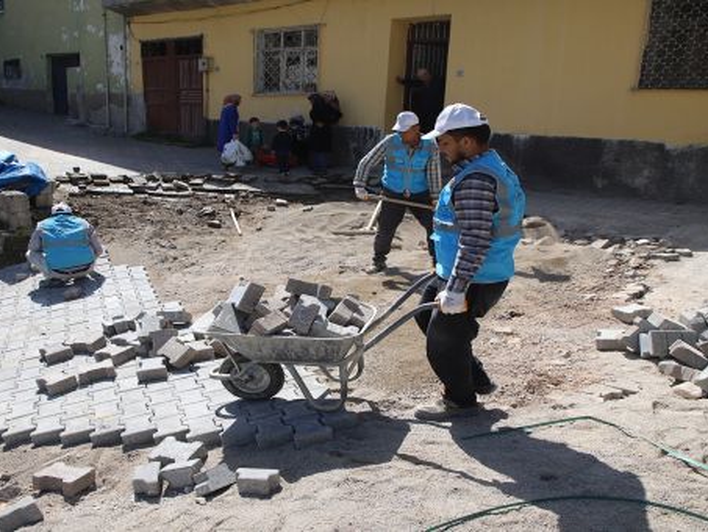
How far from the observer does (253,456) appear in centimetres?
365

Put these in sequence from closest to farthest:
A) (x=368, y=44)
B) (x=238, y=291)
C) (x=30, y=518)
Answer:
(x=30, y=518)
(x=238, y=291)
(x=368, y=44)

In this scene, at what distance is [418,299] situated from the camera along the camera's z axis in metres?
6.31

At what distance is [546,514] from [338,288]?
4129 mm

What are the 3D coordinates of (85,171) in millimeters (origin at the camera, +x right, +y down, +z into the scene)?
(-4981, -1752, 12077)

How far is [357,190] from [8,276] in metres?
4.35

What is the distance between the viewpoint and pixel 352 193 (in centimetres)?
1135

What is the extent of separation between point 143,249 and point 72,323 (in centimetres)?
253

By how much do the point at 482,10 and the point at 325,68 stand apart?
12.4 feet

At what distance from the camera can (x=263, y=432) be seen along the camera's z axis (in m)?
3.73

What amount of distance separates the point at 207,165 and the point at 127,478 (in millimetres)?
10965

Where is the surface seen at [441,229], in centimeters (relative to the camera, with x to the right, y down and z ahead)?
(49, -20, 368)

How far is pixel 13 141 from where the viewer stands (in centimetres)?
1581

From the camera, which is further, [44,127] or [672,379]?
[44,127]

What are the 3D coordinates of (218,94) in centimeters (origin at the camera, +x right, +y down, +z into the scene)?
(-339, -426, 1630)

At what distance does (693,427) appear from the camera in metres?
3.70

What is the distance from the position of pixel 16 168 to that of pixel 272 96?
7.18 meters

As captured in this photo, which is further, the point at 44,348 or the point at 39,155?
the point at 39,155

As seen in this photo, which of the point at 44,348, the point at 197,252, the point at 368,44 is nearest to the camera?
the point at 44,348

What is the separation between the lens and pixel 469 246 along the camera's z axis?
11.0 feet

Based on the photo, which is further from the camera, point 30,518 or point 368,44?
point 368,44

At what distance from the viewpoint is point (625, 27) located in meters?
9.67

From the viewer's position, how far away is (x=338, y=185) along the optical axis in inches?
461
